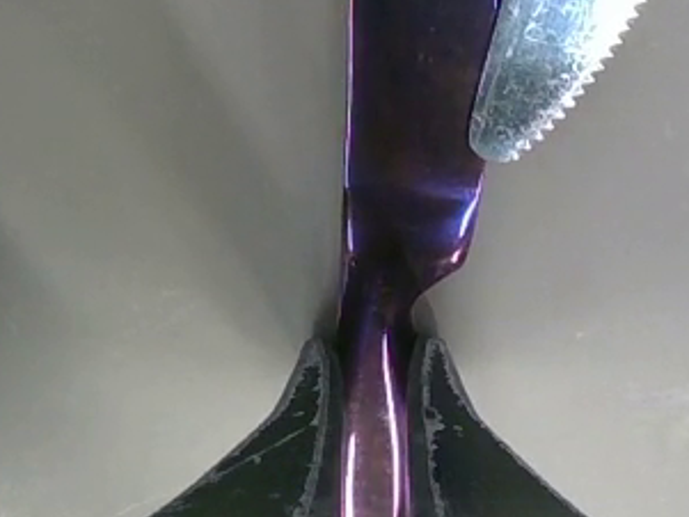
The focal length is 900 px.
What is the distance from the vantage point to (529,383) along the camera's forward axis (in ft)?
0.503

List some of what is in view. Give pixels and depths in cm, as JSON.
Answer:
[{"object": "purple knife", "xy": [417, 1], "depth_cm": 11.3}]

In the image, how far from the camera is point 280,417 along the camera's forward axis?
0.105 metres

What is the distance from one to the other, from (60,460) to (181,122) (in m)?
0.076

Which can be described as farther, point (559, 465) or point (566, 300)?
point (559, 465)

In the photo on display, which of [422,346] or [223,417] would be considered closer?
[422,346]

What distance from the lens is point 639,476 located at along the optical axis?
16.7cm

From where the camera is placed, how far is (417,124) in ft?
0.401

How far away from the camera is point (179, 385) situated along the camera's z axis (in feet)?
0.512

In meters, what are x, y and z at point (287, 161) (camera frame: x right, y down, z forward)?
(-0.008, -0.014, 0.129)

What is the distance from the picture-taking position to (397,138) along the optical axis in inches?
4.87

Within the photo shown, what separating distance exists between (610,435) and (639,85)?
0.228 feet

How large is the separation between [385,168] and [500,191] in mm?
18

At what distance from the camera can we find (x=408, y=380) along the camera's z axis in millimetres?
121

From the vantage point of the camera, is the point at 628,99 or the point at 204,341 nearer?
the point at 628,99

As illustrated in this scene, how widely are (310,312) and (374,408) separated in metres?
0.037

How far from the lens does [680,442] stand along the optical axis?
161mm

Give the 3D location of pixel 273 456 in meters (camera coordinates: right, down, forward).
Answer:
(-0.007, 0.021, 0.095)
